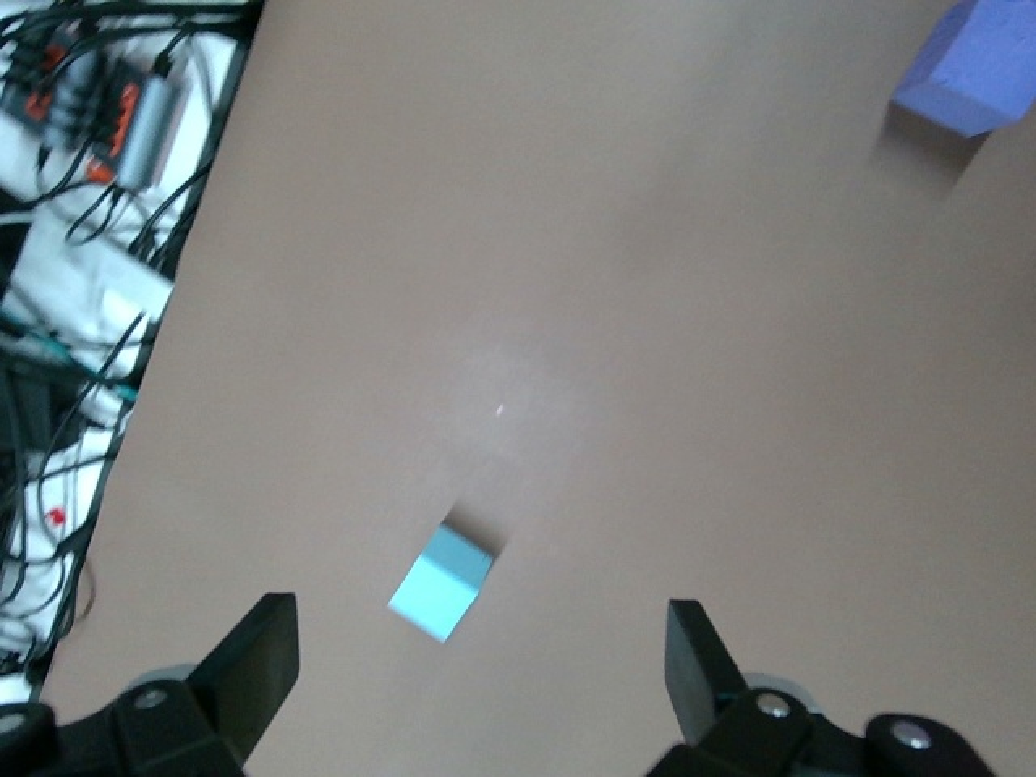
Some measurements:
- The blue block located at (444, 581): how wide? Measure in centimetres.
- Looks like 6 cm.
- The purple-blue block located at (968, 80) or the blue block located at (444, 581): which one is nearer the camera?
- The nearer one is the purple-blue block.
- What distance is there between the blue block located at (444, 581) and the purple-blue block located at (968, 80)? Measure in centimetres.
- Approximately 51 cm.
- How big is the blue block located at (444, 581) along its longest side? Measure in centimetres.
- My estimate is 8 cm.
